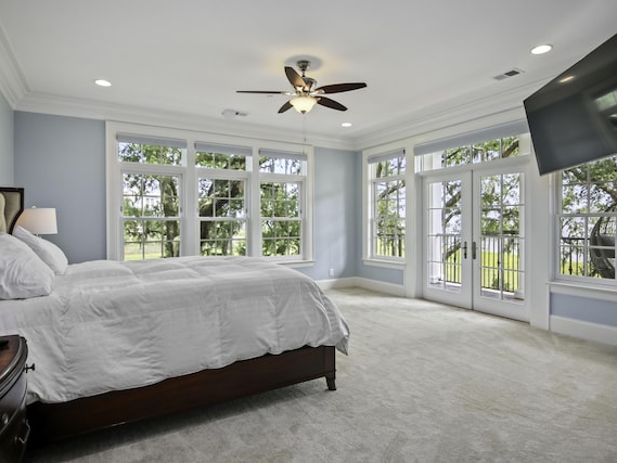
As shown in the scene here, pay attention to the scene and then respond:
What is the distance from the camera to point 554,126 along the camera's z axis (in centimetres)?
328

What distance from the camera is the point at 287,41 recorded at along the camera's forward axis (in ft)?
10.3

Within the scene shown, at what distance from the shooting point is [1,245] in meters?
2.00

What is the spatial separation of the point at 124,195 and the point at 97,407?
3.57 metres

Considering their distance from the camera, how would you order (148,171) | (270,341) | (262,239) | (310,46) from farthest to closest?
(262,239)
(148,171)
(310,46)
(270,341)

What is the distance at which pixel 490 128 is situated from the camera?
456 cm

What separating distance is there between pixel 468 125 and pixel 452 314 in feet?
7.79

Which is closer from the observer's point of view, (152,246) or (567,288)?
(567,288)

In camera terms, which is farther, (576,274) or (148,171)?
(148,171)

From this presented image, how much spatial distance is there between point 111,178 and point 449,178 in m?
4.40

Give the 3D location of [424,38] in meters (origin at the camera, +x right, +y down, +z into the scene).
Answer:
(0.94, -1.56, 3.10)

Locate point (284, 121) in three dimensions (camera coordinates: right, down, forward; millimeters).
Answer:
(-346, -1592, 5593)

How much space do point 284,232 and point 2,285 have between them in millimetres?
4552

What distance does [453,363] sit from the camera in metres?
3.13

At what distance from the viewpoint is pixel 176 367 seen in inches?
83.0

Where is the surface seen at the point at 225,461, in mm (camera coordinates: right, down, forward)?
(-407, 1122, 1879)

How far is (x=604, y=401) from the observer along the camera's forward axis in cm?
244

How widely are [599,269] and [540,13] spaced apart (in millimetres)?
2491

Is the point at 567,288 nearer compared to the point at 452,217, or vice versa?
the point at 567,288

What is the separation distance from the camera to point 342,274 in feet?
22.1

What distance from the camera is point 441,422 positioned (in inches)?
87.4

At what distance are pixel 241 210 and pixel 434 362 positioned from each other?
3670mm

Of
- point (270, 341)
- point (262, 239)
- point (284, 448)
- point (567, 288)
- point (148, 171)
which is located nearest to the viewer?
point (284, 448)
